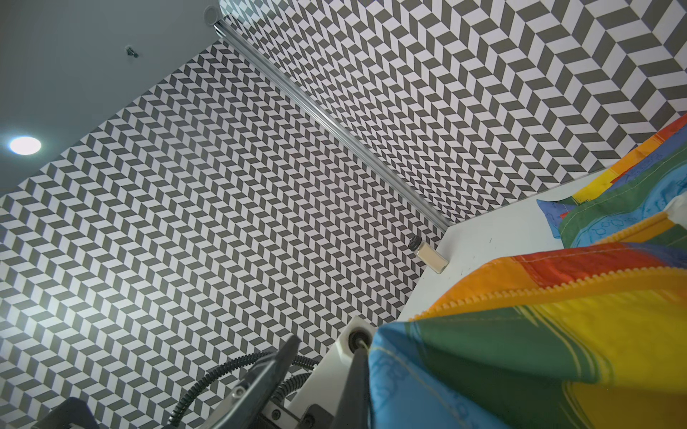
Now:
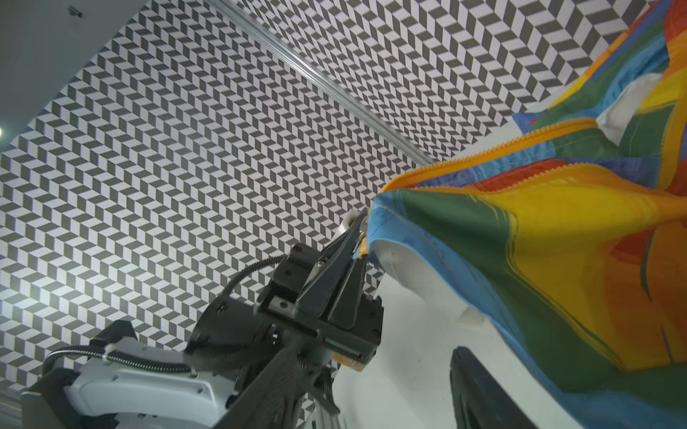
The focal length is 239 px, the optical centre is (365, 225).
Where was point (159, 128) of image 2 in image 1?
[182, 166]
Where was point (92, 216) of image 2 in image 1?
[100, 246]
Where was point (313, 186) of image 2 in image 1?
[323, 233]
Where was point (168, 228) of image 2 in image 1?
[171, 264]
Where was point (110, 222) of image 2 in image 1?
[115, 253]
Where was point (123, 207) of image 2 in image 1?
[132, 240]
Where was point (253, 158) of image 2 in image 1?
[267, 201]
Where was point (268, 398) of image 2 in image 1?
on the gripper
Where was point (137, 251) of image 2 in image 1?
[136, 286]
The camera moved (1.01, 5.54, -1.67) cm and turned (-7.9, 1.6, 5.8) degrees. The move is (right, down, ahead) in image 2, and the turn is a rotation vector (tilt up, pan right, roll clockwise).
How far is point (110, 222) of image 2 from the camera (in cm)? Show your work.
Match in image 1: (115, 253)
Lens distortion: small
With the camera's turn undone = (115, 253) rotated by (7.9, -1.6, -5.8) degrees = (107, 246)
Shift in y = 246 - 222 = 24 px
Pixels from centre = 246 - 225 = 21 px
Depth = (focal length · move down - pixels from centre · move ahead) / shift = (239 · 5.54 - 21 · (-1.67)) / 24 = (1324.06 - (-35.07)) / 24 = 1359.13 / 24 = 56.6 cm
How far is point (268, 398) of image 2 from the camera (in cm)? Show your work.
Match in image 1: it moves with the camera, so can't triangulate
Depth by eye ≈ 7.0 cm
